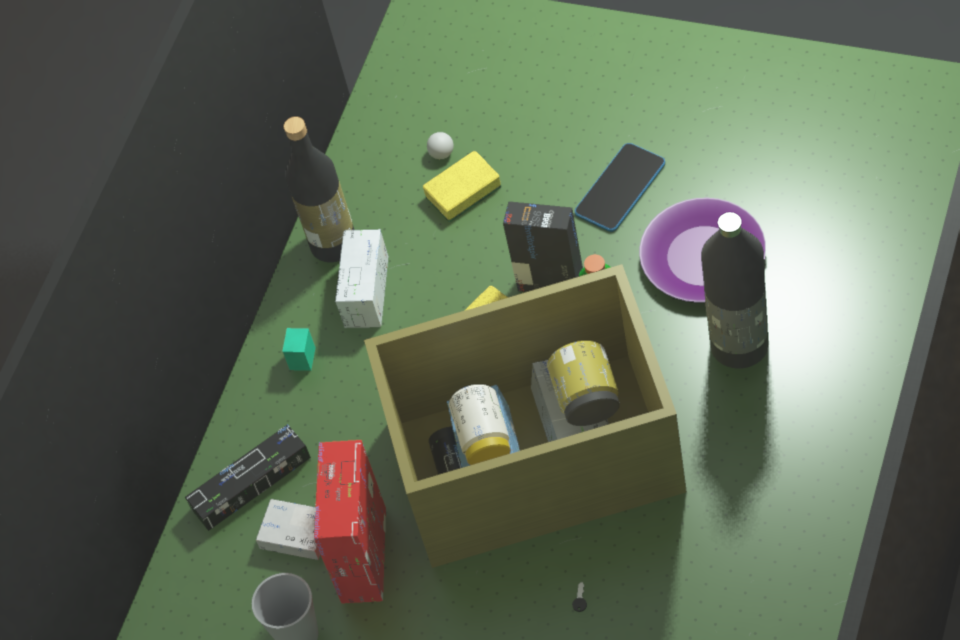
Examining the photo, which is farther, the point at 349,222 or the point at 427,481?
the point at 349,222

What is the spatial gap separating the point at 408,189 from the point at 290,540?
2.136ft

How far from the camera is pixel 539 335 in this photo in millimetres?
3306

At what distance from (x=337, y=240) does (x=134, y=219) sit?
1.026ft

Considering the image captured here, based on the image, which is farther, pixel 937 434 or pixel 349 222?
pixel 349 222

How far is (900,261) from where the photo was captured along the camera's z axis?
344.0 centimetres

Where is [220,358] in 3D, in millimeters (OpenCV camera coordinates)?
(-442, 66, 3898)

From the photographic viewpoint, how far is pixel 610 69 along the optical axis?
3.719 metres

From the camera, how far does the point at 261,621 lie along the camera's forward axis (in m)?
3.133

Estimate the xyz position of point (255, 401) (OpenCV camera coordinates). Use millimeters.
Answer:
(-339, 123, 3463)

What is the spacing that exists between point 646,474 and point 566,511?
0.415ft

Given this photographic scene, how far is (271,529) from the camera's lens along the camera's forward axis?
3305 millimetres

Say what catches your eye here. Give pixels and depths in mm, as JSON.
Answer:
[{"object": "cup", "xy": [286, 608], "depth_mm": 3229}]

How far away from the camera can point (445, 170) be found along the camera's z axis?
361.3 cm

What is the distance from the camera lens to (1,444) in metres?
3.200

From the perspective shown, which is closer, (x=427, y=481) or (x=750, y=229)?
(x=427, y=481)

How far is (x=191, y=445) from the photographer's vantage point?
12.625ft

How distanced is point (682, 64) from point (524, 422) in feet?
2.311
